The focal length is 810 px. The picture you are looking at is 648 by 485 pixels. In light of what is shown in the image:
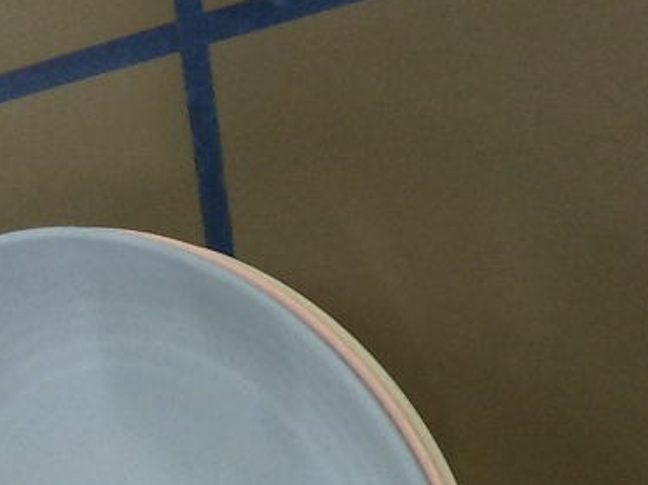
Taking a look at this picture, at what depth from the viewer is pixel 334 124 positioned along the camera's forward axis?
0.243 meters

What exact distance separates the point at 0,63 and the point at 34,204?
51mm

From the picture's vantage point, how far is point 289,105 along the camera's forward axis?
0.818 feet

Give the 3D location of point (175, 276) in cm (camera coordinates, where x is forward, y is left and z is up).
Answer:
(22.5, 4.1, -1.0)

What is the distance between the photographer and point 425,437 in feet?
0.649

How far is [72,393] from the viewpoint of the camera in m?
0.250

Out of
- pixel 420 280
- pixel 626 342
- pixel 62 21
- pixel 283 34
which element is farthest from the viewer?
pixel 62 21

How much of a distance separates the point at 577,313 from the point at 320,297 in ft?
0.244

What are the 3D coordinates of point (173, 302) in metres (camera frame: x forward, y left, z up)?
(0.229, 0.042, -0.017)

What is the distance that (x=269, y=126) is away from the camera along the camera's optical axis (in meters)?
0.251

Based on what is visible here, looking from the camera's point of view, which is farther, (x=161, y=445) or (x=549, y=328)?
(x=161, y=445)

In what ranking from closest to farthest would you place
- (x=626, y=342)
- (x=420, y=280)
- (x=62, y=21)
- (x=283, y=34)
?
(x=626, y=342)
(x=420, y=280)
(x=283, y=34)
(x=62, y=21)

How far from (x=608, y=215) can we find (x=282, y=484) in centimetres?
11.7

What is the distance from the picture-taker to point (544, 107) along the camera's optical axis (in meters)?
0.220

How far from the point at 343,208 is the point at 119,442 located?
98 mm

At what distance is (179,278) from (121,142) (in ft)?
0.223

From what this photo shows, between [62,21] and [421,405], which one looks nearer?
[421,405]

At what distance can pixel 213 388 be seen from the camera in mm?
233

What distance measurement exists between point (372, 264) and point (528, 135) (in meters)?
0.057

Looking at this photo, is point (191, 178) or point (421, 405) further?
point (191, 178)

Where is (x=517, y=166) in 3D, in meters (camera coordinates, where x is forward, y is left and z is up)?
(0.222, -0.053, 0.021)

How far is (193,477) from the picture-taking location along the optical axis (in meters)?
0.236

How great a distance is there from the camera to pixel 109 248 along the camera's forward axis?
226mm
